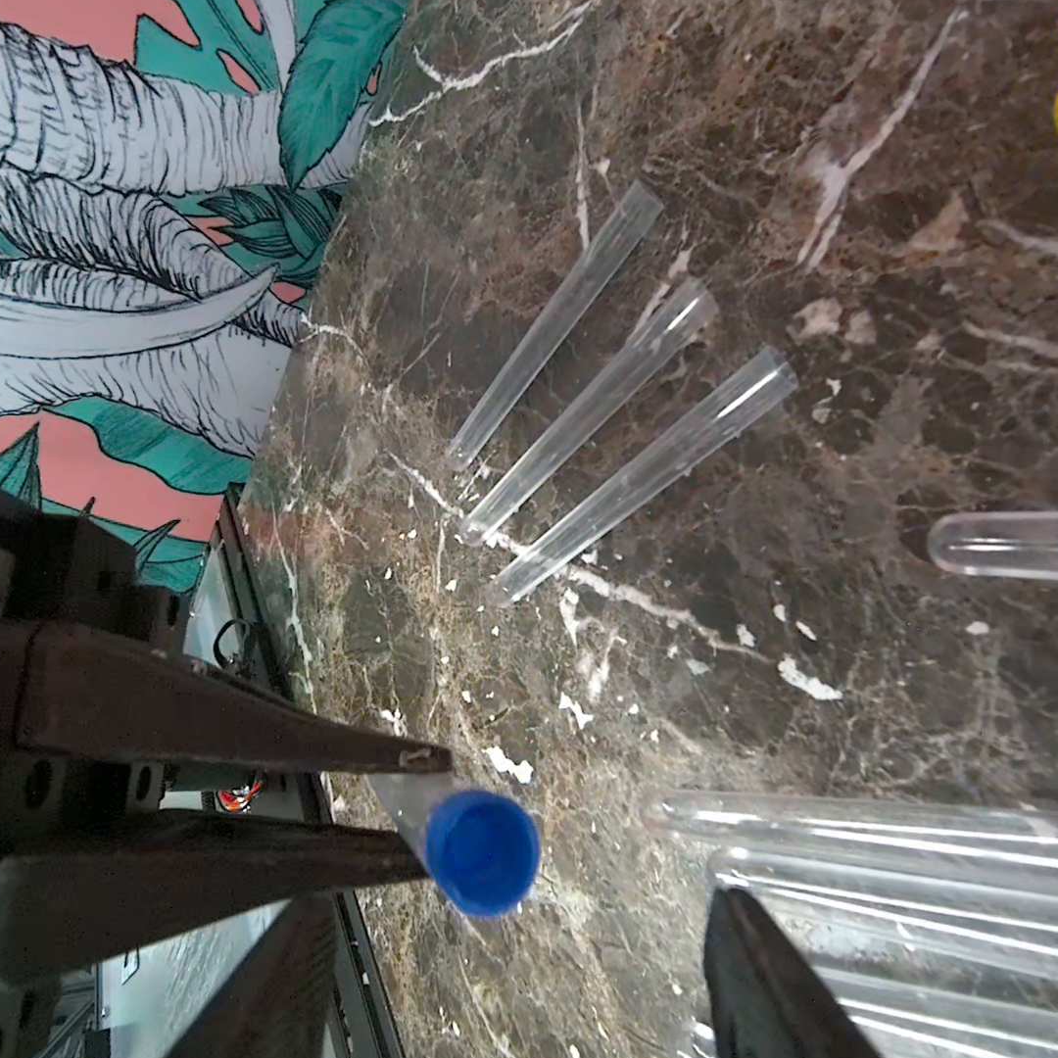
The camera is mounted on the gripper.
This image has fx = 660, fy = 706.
open gripper how much for the blue stopper seen at (481, 832)?
A) 8.2 cm
B) 4.8 cm
C) 2.9 cm
D) 1.7 cm
Answer: D) 1.7 cm
Guess how far the test tube seen at (762, 382) is from the lens.
A) 20.3 cm
B) 4.2 cm
C) 1.9 cm
D) 9.3 cm
Answer: A) 20.3 cm
Report the point-to-point distance between the blue stopper seen at (481, 832) and the test tube seen at (762, 382).
A) 15.9 cm
B) 7.5 cm
Answer: A) 15.9 cm
